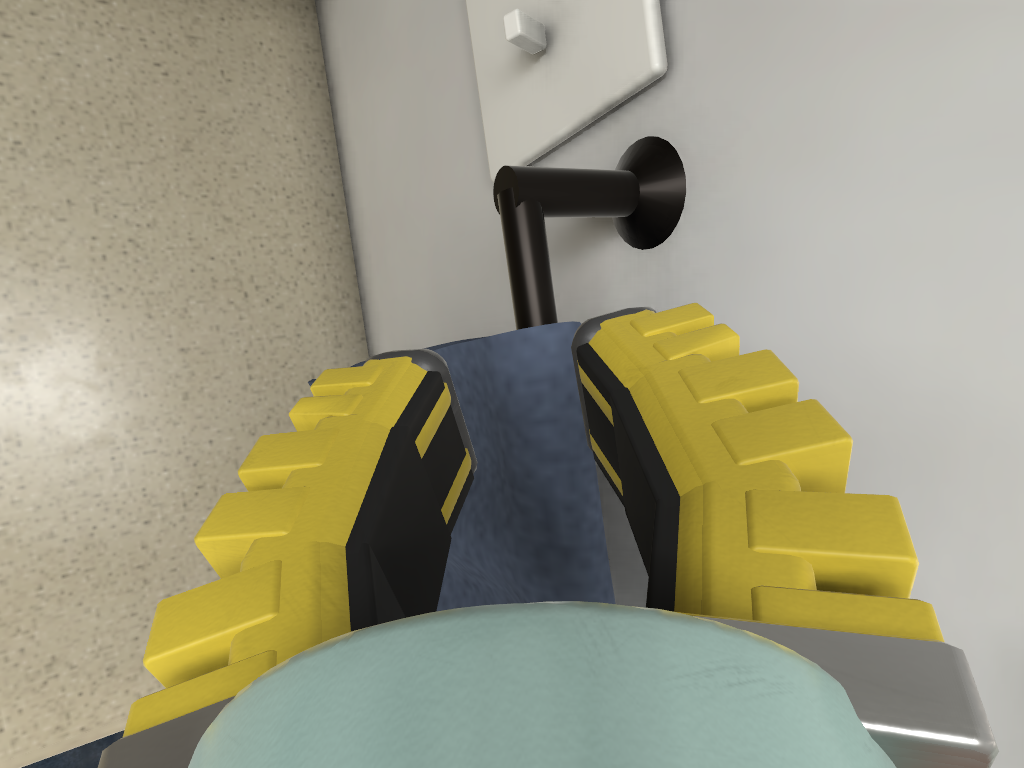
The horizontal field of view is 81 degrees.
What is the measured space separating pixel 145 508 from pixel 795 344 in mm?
458

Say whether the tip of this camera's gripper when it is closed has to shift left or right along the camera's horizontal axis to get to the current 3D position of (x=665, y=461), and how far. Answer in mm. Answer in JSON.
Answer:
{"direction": "right", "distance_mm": 19}

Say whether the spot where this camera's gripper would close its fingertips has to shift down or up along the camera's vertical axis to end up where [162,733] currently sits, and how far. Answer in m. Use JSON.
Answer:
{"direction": "down", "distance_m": 0.026}

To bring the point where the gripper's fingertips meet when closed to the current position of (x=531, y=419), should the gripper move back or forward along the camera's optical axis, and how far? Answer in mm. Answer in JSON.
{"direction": "forward", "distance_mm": 69}

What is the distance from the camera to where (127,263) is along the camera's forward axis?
447 mm

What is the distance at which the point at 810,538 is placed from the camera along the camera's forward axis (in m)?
0.064

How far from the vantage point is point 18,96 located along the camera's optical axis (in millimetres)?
418

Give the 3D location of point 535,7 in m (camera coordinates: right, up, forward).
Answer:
(0.010, 0.157, 0.252)

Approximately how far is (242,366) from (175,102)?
20.9 cm

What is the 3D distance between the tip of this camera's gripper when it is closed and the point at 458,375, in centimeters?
10.8

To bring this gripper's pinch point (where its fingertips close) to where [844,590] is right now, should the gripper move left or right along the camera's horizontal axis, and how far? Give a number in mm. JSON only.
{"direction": "right", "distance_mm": 34}

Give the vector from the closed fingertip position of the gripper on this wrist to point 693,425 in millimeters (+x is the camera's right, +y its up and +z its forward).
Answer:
(23, 3, -35)

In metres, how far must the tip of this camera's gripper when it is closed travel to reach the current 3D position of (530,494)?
0.079

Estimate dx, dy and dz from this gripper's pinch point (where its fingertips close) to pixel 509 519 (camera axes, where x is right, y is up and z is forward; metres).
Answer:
(-0.003, -0.037, 0.085)

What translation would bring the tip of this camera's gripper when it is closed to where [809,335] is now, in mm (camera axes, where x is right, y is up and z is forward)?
(85, 23, 57)

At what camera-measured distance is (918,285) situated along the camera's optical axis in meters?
0.149

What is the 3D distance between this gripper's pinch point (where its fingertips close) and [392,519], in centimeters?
3.6

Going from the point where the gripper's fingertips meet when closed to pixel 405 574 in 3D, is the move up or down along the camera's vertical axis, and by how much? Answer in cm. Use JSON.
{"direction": "down", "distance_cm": 2.1}

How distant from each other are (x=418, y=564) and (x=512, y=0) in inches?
10.21

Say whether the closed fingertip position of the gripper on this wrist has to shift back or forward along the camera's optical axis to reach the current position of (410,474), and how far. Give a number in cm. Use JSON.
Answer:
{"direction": "back", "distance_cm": 1.9}
